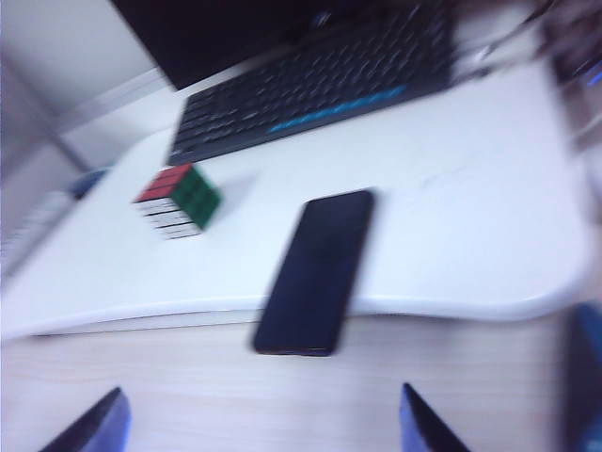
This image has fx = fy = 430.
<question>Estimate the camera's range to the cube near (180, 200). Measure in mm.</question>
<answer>The camera is 448 millimeters from the cube near (180, 200).</answer>
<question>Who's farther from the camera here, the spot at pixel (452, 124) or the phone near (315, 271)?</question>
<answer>The spot at pixel (452, 124) is further.</answer>
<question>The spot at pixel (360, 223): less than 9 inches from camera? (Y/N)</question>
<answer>N</answer>
